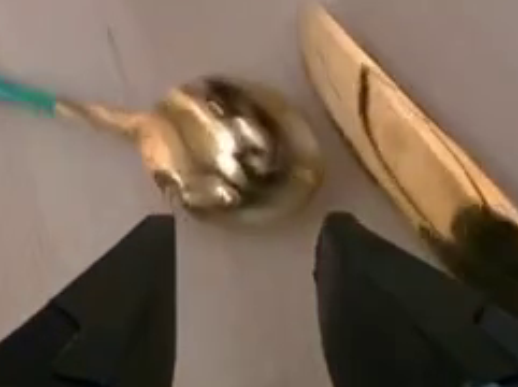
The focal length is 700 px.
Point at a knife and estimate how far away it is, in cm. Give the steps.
Pixel: (497, 254)
Endpoints: (433, 248), (497, 187)
Apparent size = √((497 − 433)² + (248 − 187)²) = 88 px
Actual size ≈ 1.8 cm
Depth = focal length × actual size ÷ apparent size = 700 × 1.8 ÷ 88 = 14.3 cm
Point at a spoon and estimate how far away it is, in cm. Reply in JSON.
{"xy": [224, 140], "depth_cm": 15.4}
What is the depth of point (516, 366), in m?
0.06
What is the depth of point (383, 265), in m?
0.08
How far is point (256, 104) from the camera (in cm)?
15.5
